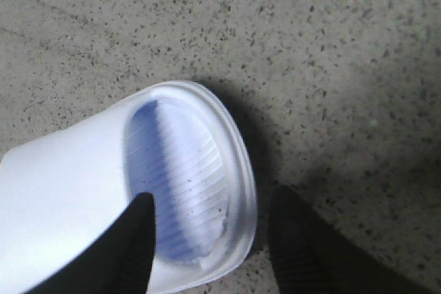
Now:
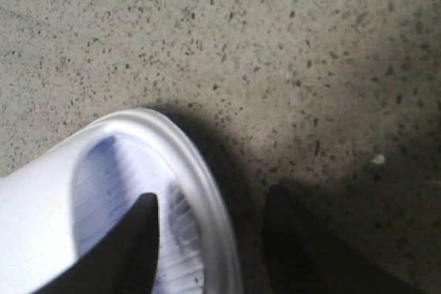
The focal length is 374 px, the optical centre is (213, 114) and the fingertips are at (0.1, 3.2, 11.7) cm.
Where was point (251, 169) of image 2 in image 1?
[268, 132]
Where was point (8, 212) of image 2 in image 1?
[70, 154]
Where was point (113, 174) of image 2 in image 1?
[153, 134]
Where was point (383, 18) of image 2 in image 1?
[383, 13]
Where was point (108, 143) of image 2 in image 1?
[154, 104]
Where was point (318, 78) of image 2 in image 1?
[329, 59]
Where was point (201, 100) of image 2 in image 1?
[230, 76]
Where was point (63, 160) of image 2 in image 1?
[116, 116]
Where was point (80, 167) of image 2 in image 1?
[130, 124]
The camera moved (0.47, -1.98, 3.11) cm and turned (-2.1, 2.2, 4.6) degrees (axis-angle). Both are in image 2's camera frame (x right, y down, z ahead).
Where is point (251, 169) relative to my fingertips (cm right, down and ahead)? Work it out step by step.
Same point in image 1: (268, 132)
Lens distortion: small
Corrected for the turn = (268, 132) rotated by (2.1, -2.2, -4.6) degrees = (254, 114)
Disparity in y = 114 - 169 = -55 px
Pixels from centre = 114 - 114 = 0 px
Depth = (focal length * move down - pixels from centre * move ahead) / disparity = (374 * (-1.98) - 0 * 3.11) / (-55) = (-740.52 - 0) / (-55) = -740.52 / (-55) = 13.5 cm
Right of the camera = (x - centre x) * depth / focal length = (251 - 213) * 13.5 / 374 = 1.4 cm
Down from the camera = (y - centre y) * depth / focal length = (169 - 114) * 13.5 / 374 = 2.0 cm
Offset = (right, down, depth) - fingertips = (1.4, 2.0, 13.5) - (0.1, 3.2, 11.7) = (1.3, -1.2, 1.8) cm
Between the fingers? no
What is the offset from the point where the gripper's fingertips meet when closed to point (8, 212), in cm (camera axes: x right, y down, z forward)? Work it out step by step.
Same point in image 1: (70, 154)
Lens distortion: small
Corrected for the turn = (70, 154) rotated by (2.1, -2.2, -4.6) degrees = (57, 153)
Disparity in y = 153 - 212 = -59 px
Pixels from centre = 153 - 114 = 39 px
Depth = (focal length * move down - pixels from centre * move ahead) / disparity = (374 * (-1.98) - 39 * 3.11) / (-59) = (-740.52 - 121.29) / (-59) = -861.81 / (-59) = 14.6 cm
Right of the camera: about -7.9 cm
Down from the camera: about 3.7 cm
Offset = (right, down, depth) - fingertips = (-7.9, 3.7, 14.6) - (0.1, 3.2, 11.7) = (-8.0, 0.5, 2.9) cm
Between the fingers? no
